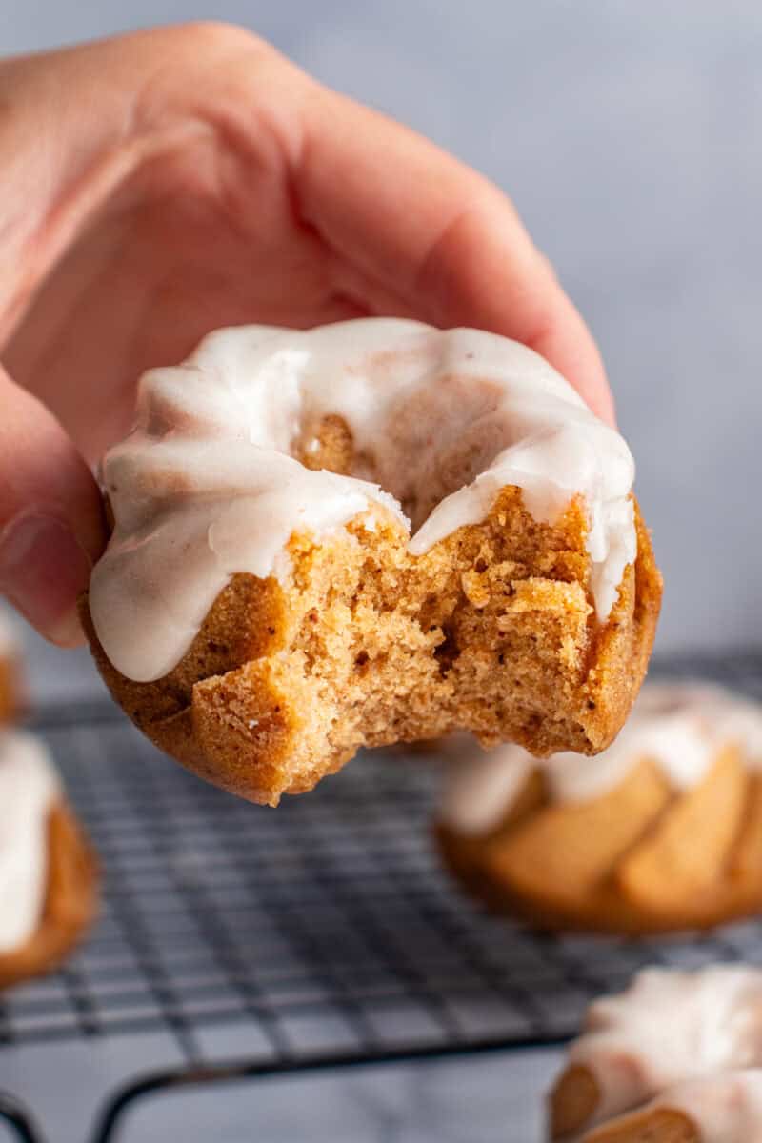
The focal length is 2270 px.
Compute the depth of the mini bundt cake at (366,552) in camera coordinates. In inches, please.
Approx. 11.7 in
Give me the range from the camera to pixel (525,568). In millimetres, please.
Approx. 299 mm
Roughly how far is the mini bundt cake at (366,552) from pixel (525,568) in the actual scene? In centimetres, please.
Approx. 2.1 cm
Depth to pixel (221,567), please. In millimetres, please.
Approx. 289 mm
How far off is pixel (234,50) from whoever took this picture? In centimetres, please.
Approx. 39.8 cm
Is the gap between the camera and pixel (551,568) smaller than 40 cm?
Yes
